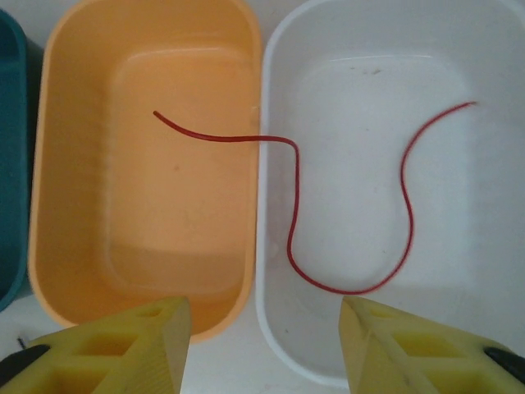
For a straight-on approach to the white bin at (492, 49), shift the end effector 0.151 meters to the right and 0.064 meters up.
Lining my fingers up with the orange bin at (246, 82) takes a sideways move of 0.016 meters to the left.
In the tool frame, the up-or-down offset from the tool line to the orange bin at (246, 82) is 0.036 meters up.
